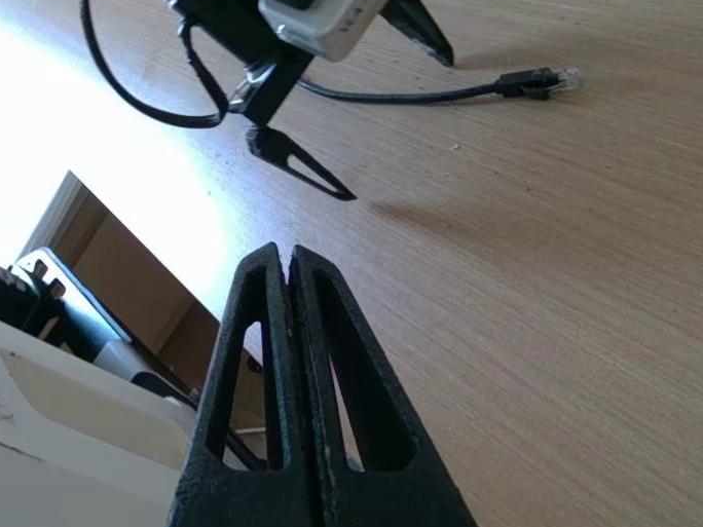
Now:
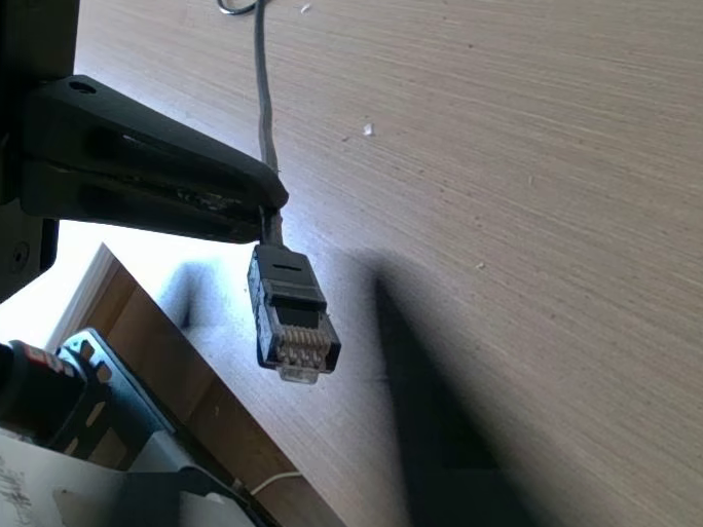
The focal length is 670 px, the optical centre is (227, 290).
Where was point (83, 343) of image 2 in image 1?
[37, 262]
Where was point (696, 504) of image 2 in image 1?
[668, 355]
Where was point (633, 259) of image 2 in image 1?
[612, 126]
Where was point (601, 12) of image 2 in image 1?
out of view
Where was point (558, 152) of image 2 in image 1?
[538, 30]
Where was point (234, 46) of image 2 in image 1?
out of view
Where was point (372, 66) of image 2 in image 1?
out of view
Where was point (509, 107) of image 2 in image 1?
out of view
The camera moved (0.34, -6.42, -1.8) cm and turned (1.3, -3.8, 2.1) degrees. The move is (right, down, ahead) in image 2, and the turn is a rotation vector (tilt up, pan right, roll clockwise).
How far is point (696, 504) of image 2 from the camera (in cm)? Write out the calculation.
In image 1: (668, 355)
Lens distortion: small
Corrected for the turn = (668, 355) rotated by (-1.3, 3.8, -2.1) degrees = (738, 356)
Shift in y = 356 - 504 = -148 px
Pixels from centre = 356 - 290 = 66 px
Depth = (focal length * move down - pixels from centre * move ahead) / shift = (670 * (-6.42) - 66 * (-1.8)) / (-148) = (-4301.4 - (-118.8)) / (-148) = -4182.6 / (-148) = 28.3 cm
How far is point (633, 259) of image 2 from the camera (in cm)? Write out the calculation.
In image 1: (612, 126)
Lens distortion: small
Corrected for the turn = (612, 126) rotated by (-1.3, 3.8, -2.1) degrees = (665, 120)
Shift in y = 120 - 259 = -139 px
Pixels from centre = 120 - 290 = -170 px
Depth = (focal length * move down - pixels from centre * move ahead) / shift = (670 * (-6.42) - (-170) * (-1.8)) / (-139) = (-4301.4 - 306) / (-139) = -4607.4 / (-139) = 33.1 cm
